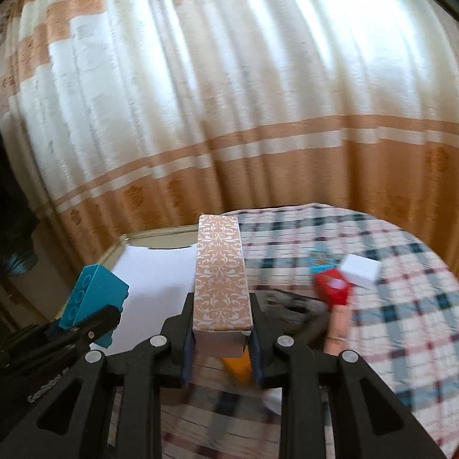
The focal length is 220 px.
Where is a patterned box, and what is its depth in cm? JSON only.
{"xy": [221, 303], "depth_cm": 9.3}
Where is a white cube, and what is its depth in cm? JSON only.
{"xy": [361, 271], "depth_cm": 22.6}
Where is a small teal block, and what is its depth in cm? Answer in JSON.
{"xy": [97, 289], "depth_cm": 15.7}
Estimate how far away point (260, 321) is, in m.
0.092
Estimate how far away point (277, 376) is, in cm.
6.5
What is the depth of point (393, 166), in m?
0.402
